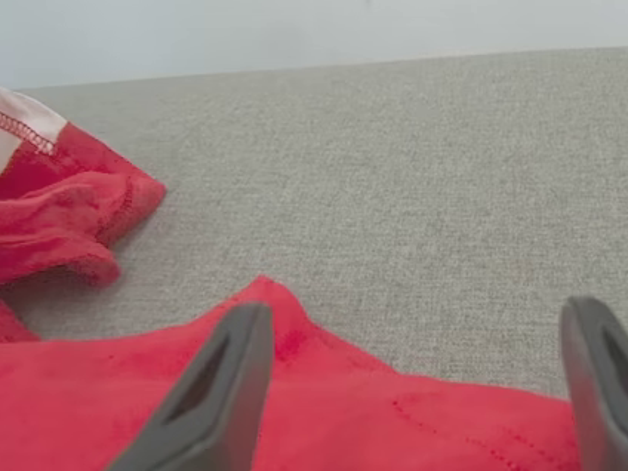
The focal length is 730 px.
farthest of point (28, 268) and point (379, 33):
point (379, 33)
farthest of point (591, 27) and point (405, 166):
point (591, 27)
farthest of point (538, 256) and point (36, 6):
point (36, 6)
depth at point (117, 296):
259 mm
direct distance point (591, 27)–point (117, 296):
446 mm
